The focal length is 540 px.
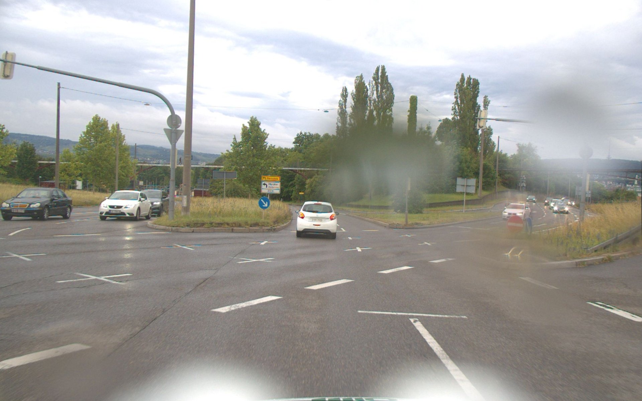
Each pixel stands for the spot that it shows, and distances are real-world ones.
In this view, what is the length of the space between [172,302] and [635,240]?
14.2 m

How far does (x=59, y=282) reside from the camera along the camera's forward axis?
355 inches

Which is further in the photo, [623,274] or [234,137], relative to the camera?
[234,137]

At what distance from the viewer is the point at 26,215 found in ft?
75.4

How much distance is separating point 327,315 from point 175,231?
14.6 m

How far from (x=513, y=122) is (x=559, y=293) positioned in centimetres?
2042

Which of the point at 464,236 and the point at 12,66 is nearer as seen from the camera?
the point at 12,66

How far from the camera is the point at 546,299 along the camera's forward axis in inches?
362

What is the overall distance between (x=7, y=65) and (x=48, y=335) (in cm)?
1867

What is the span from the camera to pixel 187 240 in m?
17.7

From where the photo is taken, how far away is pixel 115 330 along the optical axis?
6.08 m

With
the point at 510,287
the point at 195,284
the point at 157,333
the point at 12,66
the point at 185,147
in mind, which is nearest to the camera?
the point at 157,333

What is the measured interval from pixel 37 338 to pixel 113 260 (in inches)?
259

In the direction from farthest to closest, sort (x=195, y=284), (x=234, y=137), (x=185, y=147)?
(x=234, y=137), (x=185, y=147), (x=195, y=284)

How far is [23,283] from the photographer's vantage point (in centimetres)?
867

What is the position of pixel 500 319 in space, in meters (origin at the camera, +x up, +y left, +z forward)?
(-1.58, -2.34, 7.27)

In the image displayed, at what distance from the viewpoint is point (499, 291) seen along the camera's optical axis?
390 inches

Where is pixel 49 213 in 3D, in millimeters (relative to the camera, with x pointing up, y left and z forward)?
(-669, 12161, 23753)

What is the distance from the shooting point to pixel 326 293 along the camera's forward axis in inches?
357

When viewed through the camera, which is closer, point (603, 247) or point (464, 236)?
point (603, 247)

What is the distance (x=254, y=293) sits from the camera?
8.86 metres

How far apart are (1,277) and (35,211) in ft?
51.0

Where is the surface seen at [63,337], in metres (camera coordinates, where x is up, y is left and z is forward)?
(-1.42, 2.79, 5.74)
